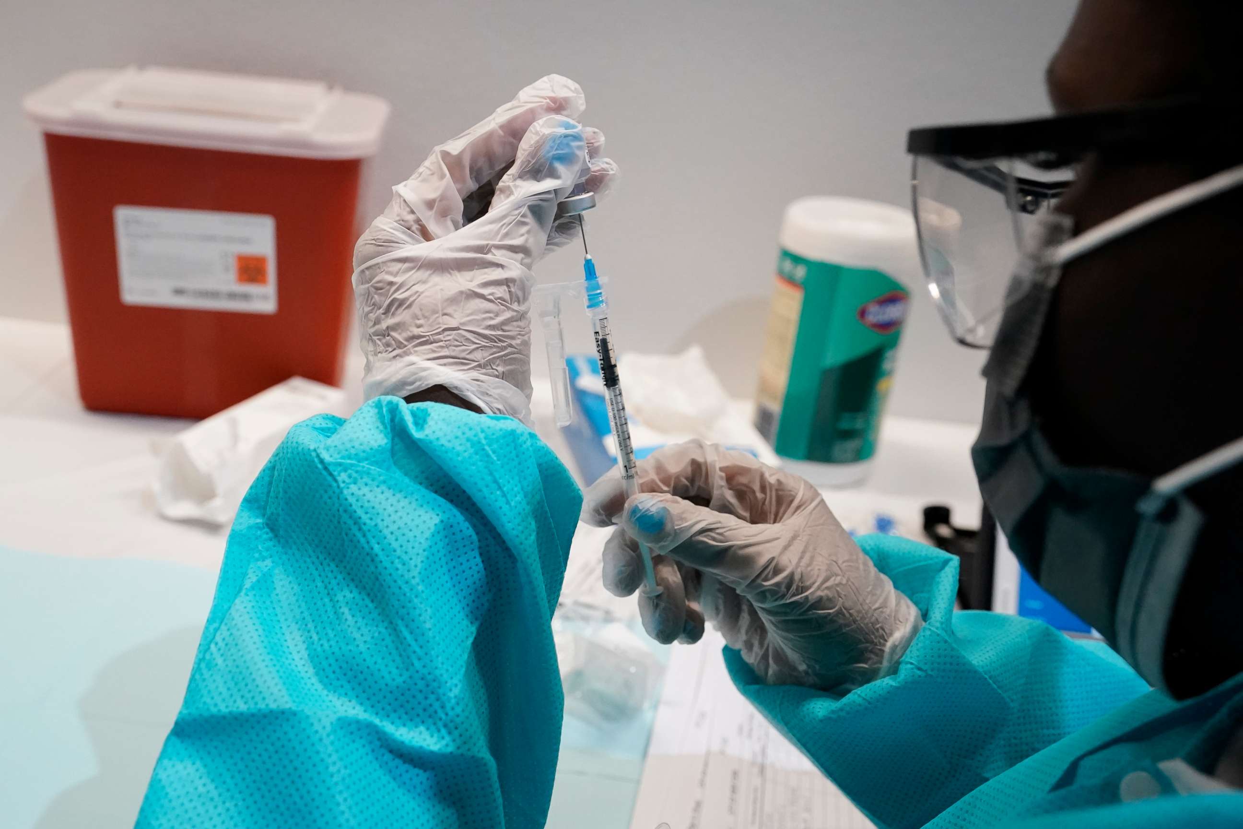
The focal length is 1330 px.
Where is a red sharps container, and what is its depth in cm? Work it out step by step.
Pixel: (203, 231)
Edges: (195, 415), (210, 75)
Apparent span = √((210 − 195)² + (415 − 75)²) = 340 px
Actual span ≈ 22.5 cm
Distance = focal length × actual span ÷ apparent span = 1330 × 22.5 ÷ 340 = 88.0 cm
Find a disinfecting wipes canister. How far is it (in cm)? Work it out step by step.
Pixel: (833, 333)
Edges: (813, 482), (853, 199)
Apparent span = √((853 − 813)² + (482 − 199)²) = 286 px
Actual span ≈ 19.9 cm
Distance = focal length × actual span ÷ apparent span = 1330 × 19.9 ÷ 286 = 92.5 cm
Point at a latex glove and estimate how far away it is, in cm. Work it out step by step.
Pixel: (475, 251)
Edges: (400, 396), (562, 77)
Apparent span = √((562 − 400)² + (396 − 77)²) = 358 px
Actual span ≈ 15.9 cm
Distance = focal length × actual span ÷ apparent span = 1330 × 15.9 ÷ 358 = 59.1 cm
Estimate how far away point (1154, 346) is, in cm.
47.8
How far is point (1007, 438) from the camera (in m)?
0.53
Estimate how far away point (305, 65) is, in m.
0.95
